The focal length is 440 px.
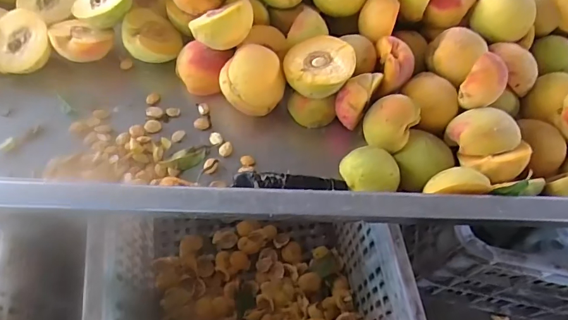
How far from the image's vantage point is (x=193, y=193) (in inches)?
13.30

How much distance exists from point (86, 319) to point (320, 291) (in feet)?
1.247

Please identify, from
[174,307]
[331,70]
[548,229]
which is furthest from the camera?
[174,307]

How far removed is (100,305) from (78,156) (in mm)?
182

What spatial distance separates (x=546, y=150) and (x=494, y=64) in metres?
0.113

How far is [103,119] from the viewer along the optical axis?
0.429 meters

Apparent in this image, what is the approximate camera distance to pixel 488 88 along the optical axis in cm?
39.9

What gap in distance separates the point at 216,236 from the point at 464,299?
46.8 cm

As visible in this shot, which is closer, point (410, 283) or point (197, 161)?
point (197, 161)

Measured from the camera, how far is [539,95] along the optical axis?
46.2 cm

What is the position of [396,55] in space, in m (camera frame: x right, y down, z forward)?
(0.109, -0.101, 0.423)

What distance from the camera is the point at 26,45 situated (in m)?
0.431

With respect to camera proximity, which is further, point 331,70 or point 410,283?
point 410,283

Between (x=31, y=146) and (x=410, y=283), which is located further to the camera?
(x=410, y=283)

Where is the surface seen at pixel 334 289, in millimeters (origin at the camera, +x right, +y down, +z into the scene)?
(84, 216, 726)

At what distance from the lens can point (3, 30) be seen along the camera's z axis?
1.440 ft

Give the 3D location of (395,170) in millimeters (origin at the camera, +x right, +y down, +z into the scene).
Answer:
(98, 9, 381)

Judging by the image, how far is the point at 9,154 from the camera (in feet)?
1.315

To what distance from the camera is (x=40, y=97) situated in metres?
0.441

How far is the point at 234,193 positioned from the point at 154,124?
0.443 feet

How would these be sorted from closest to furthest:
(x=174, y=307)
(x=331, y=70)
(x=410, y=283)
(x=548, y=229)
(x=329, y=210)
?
1. (x=329, y=210)
2. (x=331, y=70)
3. (x=410, y=283)
4. (x=548, y=229)
5. (x=174, y=307)

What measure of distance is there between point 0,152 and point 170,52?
0.184 meters

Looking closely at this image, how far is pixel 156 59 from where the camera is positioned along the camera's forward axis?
445 millimetres
